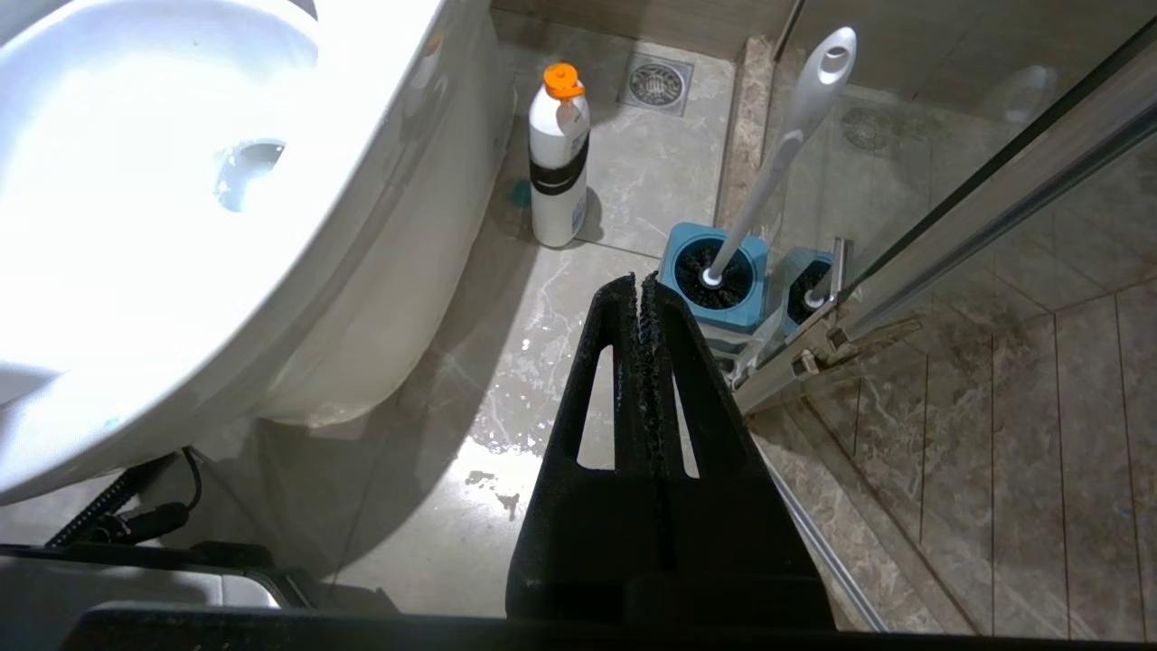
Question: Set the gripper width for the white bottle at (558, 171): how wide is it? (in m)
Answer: 0.060 meters

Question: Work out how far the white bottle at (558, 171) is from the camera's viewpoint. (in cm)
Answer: 58.2 centimeters

